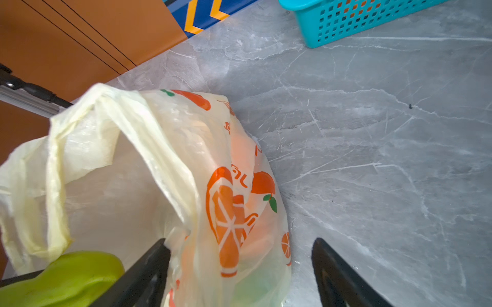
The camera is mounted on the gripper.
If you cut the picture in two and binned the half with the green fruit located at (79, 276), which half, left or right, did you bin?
Left
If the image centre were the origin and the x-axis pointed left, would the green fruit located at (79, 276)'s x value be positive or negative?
Positive
